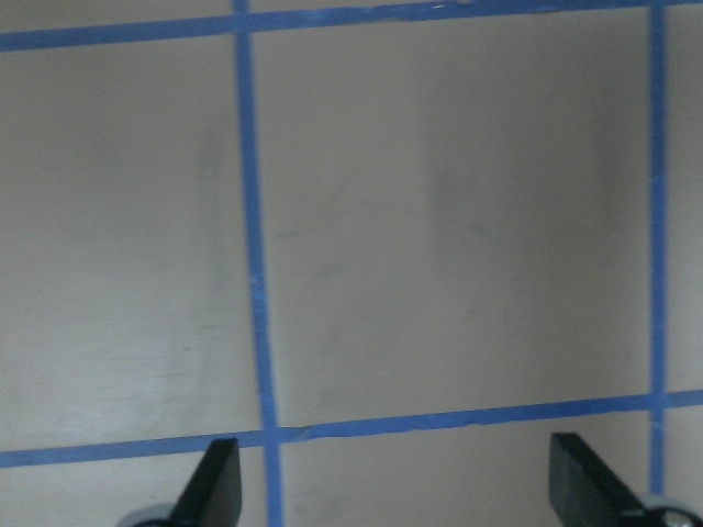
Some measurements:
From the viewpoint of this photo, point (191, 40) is twenty-eight centimetres away.
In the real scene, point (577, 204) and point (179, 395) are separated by twenty-six centimetres, point to point.
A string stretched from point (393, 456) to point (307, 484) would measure six centimetres.
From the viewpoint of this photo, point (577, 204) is thirty centimetres away.
